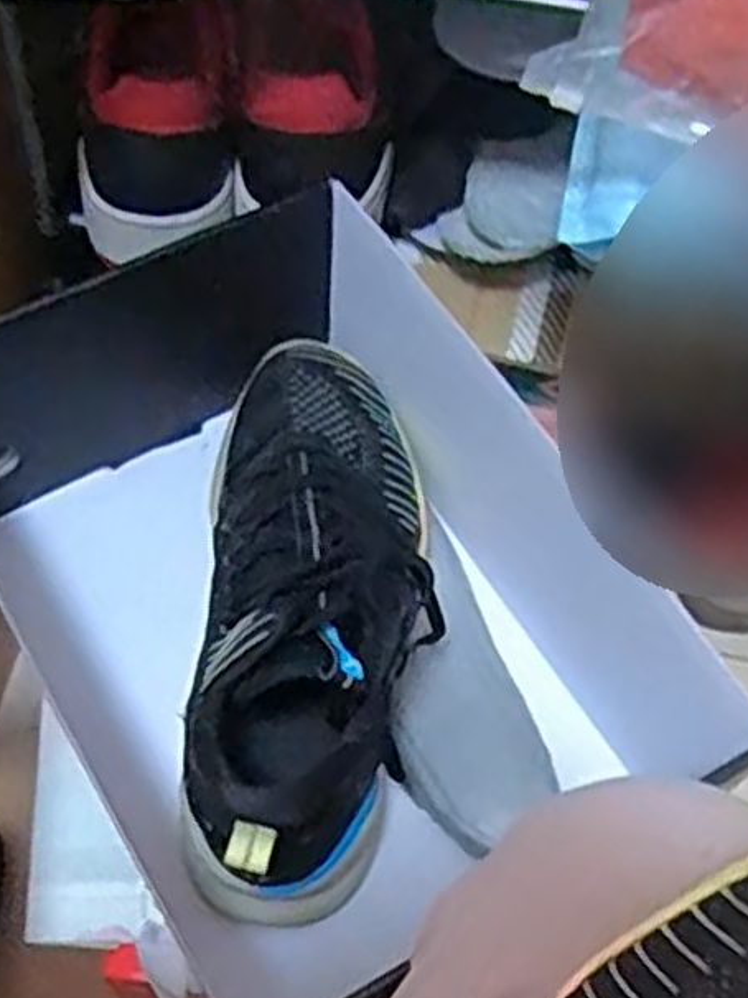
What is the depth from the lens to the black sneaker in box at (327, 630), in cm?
50.9
